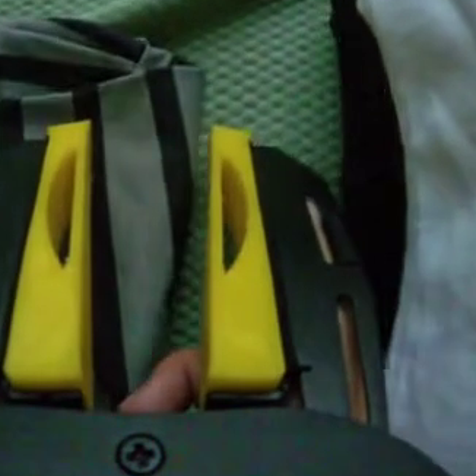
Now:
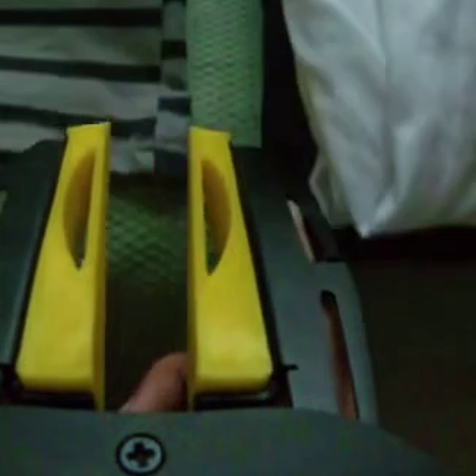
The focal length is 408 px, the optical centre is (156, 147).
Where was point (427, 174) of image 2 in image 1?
moved
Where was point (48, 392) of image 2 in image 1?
on the gripper
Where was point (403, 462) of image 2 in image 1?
on the gripper
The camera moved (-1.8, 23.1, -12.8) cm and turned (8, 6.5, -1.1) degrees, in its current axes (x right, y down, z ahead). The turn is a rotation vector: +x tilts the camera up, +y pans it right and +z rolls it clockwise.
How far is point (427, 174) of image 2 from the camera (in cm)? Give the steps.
Match in image 1: it moved, so can't triangulate
Estimated depth ≈ 10.6 cm
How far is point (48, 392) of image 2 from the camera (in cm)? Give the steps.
Match in image 1: it moves with the camera, so can't triangulate
Estimated depth ≈ 6.0 cm
